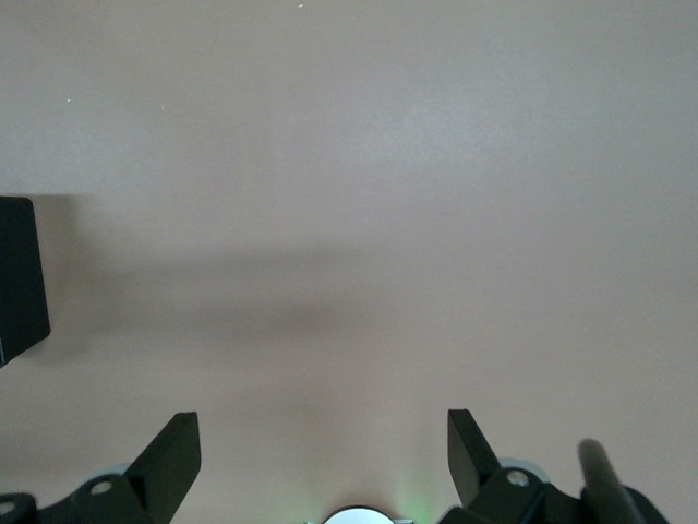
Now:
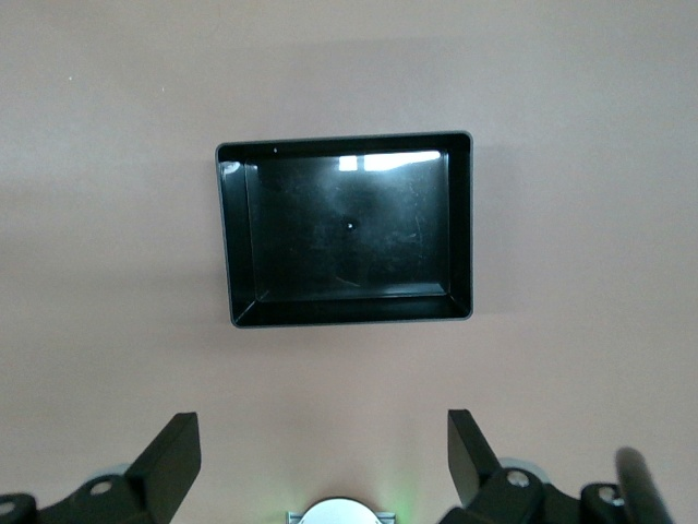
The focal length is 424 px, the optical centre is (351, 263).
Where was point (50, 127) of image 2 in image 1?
[51, 149]
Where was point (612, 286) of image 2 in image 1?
[624, 287]
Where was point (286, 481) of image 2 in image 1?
[303, 491]
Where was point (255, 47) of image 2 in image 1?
[254, 60]
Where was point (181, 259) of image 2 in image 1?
[189, 276]
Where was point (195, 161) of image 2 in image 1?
[199, 177]
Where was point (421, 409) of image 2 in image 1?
[436, 416]
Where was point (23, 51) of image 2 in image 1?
[20, 74]
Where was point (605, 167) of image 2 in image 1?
[615, 167]
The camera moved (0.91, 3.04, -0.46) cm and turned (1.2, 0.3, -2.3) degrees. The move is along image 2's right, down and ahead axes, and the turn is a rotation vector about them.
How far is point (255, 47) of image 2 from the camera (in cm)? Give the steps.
Match in image 1: (254, 60)
Lens distortion: small
Corrected for the turn = (254, 60) rotated by (-1.2, -0.3, 2.3) degrees = (261, 67)
Disparity in y = 67 - 47 = 20 px
Pixels from centre = 67 - 263 = -196 px
Depth = (focal length · move down - pixels from centre · move ahead) / disparity = (424 · 3.04 - (-196) · (-0.46)) / 20 = (1288.96 - 90.16) / 20 = 1198.8 / 20 = 59.9 cm
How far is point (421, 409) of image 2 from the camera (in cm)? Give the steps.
Match in image 1: (436, 416)
Lens distortion: small
Corrected for the turn = (436, 416) rotated by (-1.2, -0.3, 2.3) degrees = (428, 429)
Disparity in y = 429 - 409 = 20 px
Pixels from centre = 429 - 263 = 166 px
Depth = (focal length · move down - pixels from centre · move ahead) / disparity = (424 · 3.04 - 166 · (-0.46)) / 20 = (1288.96 - (-76.36)) / 20 = 1365.32 / 20 = 68.3 cm
